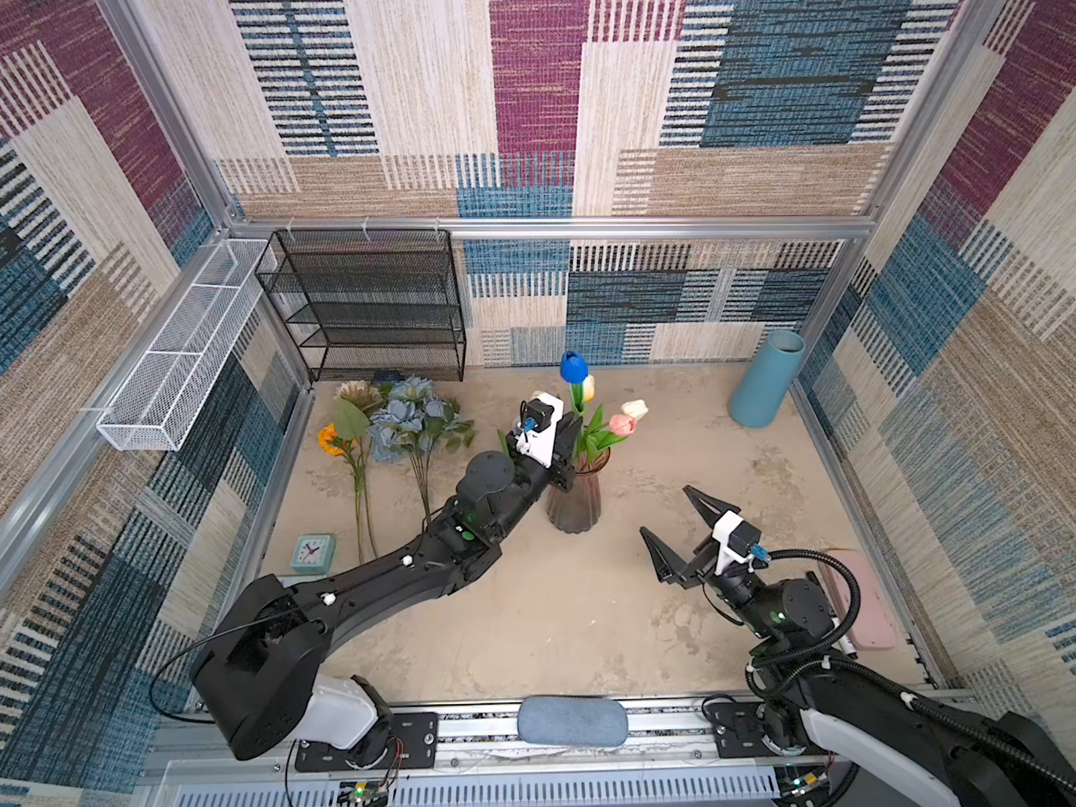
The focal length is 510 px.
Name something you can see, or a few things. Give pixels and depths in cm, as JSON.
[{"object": "teal cylindrical vase", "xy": [763, 394], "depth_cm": 105.8}, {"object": "white tulip", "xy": [635, 408], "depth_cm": 83.9}, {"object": "black wire shelf rack", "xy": [350, 300], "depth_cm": 112.3}, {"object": "blue hydrangea flower bunch", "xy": [411, 418], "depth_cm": 100.5}]
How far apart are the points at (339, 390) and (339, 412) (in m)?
0.06
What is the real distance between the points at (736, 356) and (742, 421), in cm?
22.2
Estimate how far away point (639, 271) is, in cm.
109.0
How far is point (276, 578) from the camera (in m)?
0.47
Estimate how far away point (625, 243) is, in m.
1.04
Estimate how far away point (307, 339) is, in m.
1.07
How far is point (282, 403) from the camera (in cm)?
117.5
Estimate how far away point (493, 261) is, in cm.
105.8
